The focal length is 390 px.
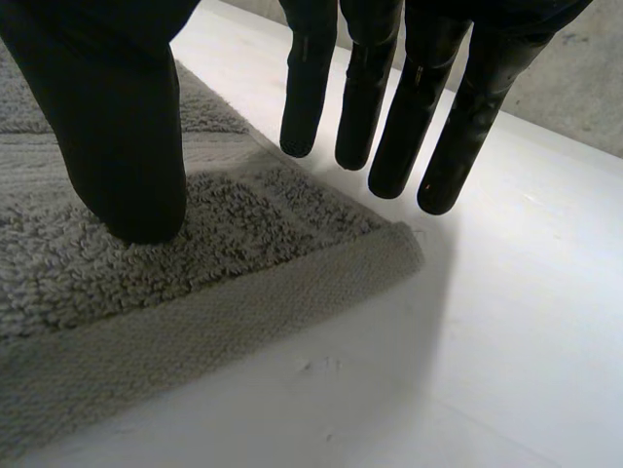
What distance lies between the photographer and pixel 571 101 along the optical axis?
507 mm

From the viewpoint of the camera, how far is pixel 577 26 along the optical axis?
47.1 centimetres

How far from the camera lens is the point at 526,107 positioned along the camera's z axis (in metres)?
0.53

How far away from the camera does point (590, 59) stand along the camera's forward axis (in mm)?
481

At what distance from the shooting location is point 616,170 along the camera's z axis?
424mm
